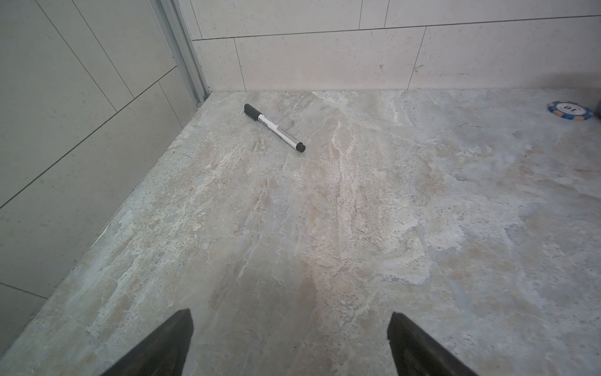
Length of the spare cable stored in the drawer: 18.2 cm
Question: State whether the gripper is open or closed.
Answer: The gripper is open.

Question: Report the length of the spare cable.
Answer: 18.2 cm

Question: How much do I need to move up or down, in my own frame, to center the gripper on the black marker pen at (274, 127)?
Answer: Up by 38 millimetres.

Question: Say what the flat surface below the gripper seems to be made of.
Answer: Stone or stone-look tile

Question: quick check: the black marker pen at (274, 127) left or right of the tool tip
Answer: Left.

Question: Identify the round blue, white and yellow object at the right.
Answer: A poker chip

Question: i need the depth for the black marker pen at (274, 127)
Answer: 299 millimetres.

